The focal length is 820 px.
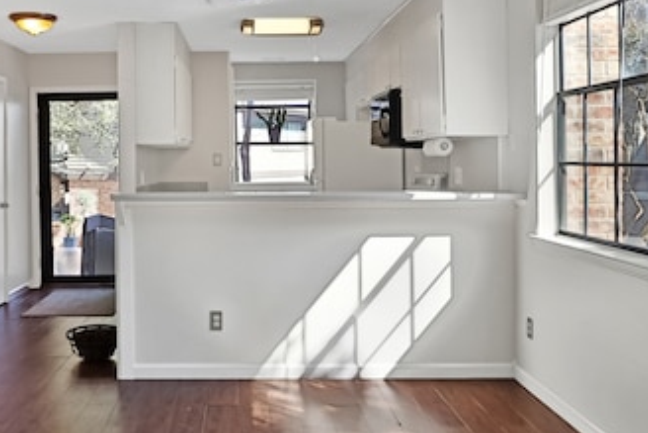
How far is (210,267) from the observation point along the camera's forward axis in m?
4.55

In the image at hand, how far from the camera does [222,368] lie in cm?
458

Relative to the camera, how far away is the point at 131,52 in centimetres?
612

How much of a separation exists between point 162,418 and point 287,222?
1323 mm

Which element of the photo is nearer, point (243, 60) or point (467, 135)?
point (467, 135)

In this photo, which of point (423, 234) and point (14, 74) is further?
point (14, 74)

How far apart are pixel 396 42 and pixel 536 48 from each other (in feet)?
5.69

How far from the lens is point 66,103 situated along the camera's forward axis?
8.04 metres

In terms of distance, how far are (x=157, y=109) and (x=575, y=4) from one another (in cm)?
335

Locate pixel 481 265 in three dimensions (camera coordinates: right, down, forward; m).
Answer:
(0.86, 0.28, 4.68)

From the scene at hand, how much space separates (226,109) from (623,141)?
182 inches

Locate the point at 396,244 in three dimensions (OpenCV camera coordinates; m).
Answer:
(0.39, 0.16, 4.66)

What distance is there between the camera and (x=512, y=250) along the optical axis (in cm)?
467

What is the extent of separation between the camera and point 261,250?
4585 mm

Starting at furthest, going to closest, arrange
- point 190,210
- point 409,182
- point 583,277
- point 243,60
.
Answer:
point 243,60 > point 409,182 > point 190,210 > point 583,277

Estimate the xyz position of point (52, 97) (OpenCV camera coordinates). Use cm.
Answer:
(-271, -119, 798)

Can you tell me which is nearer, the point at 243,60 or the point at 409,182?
the point at 409,182

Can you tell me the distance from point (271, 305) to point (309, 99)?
14.3 feet

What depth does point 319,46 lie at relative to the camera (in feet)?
24.6

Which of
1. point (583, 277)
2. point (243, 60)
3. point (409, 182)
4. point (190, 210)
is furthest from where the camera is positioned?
point (243, 60)

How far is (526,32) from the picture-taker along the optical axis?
444cm

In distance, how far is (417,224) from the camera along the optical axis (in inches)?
183

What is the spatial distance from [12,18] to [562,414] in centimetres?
436
